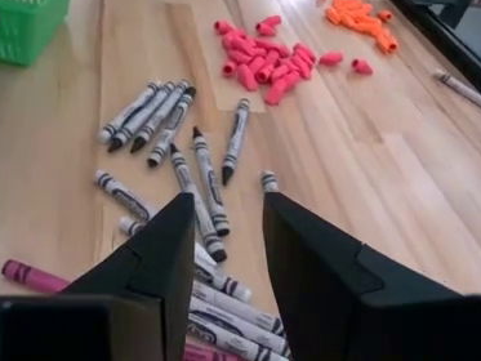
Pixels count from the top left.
the grey crayons located at x=164, y=112 lateral side ... left
the grey crayons located at x=164, y=112 depth from viewpoint (cm) ... 31.0
